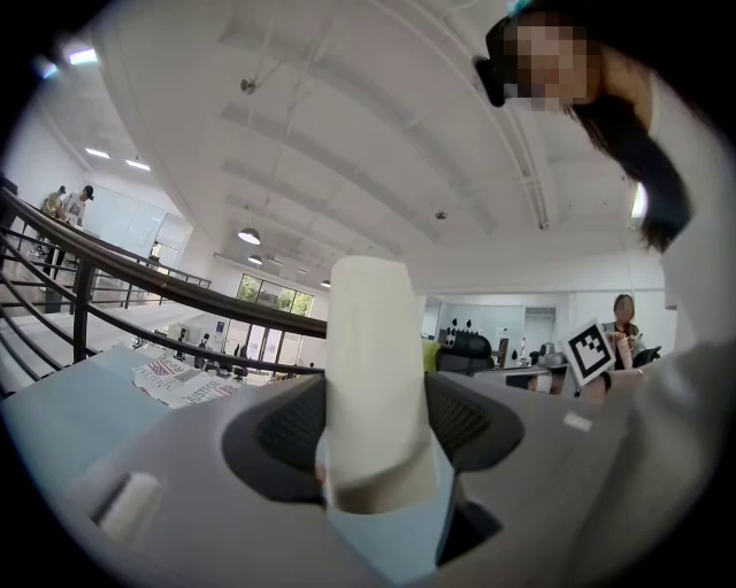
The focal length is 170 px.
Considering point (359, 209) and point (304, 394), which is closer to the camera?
point (304, 394)

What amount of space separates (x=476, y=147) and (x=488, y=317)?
418.5cm

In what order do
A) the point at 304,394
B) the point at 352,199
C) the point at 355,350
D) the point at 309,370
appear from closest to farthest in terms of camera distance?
1. the point at 304,394
2. the point at 355,350
3. the point at 309,370
4. the point at 352,199

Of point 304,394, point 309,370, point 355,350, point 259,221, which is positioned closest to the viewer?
point 304,394

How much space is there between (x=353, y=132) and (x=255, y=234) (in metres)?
2.65

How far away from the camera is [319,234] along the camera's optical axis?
492.3 centimetres

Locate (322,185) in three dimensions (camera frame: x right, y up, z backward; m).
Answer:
(-1.042, 2.181, -3.232)

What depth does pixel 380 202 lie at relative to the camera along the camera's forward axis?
3.47 meters

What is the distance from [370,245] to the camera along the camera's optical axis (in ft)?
16.60

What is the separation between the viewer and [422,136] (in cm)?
186.3

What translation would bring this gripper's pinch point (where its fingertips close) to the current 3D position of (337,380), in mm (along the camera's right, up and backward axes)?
(-27, 4, 23)

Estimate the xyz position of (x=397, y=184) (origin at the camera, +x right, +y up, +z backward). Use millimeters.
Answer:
(459, 1955, -2907)

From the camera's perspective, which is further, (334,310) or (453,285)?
(453,285)

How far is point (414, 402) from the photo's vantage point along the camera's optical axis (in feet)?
0.28

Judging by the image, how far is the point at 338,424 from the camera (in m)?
0.08

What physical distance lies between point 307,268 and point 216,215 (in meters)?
3.46

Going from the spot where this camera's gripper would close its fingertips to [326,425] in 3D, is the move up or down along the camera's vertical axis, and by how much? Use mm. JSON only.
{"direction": "down", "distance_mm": 22}

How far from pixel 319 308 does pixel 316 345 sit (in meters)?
1.47

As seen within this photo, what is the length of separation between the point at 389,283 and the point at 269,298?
688.1 centimetres

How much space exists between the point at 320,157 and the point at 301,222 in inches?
84.28

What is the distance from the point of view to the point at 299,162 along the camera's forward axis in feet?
8.82

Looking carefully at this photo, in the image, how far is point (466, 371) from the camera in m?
1.05

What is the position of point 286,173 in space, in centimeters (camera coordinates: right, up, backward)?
(-176.0, 238.7, -296.8)

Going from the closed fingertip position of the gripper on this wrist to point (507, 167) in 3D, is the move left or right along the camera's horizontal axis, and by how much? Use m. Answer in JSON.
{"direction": "right", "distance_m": 1.903}

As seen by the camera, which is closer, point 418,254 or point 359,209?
point 359,209

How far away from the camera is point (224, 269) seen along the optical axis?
4974 mm

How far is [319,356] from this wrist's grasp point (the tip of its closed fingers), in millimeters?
6692
